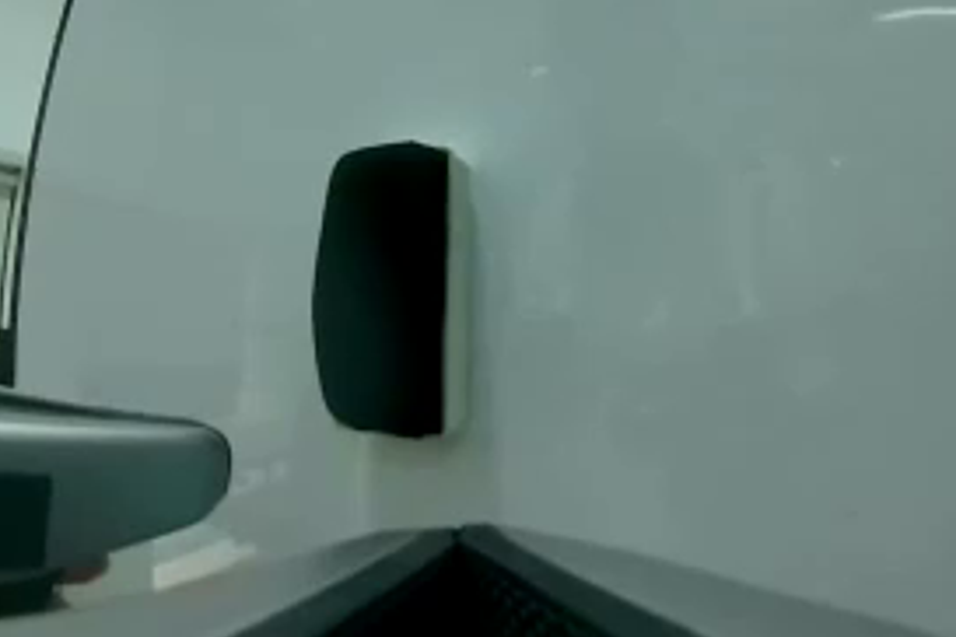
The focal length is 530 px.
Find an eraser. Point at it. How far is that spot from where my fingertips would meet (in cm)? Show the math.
Where the fingertips would meet: at (414, 516), depth ≈ 10.7 cm
Eraser: at (386, 288), depth ≈ 19.0 cm
Forward = object depth − fingertip depth = 19.0 − 10.7 = 8.3 cm
Right of the fingertips ≈ -1.5 cm
Down from the fingertips ≈ -4.5 cm
Total distance = √(forward² + right² + down²) = √(8.3² + (-1.5)² + (-4.5)²) = 9.6 cm
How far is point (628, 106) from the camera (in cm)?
18.1
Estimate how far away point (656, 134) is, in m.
0.17
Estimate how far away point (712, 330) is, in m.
0.16
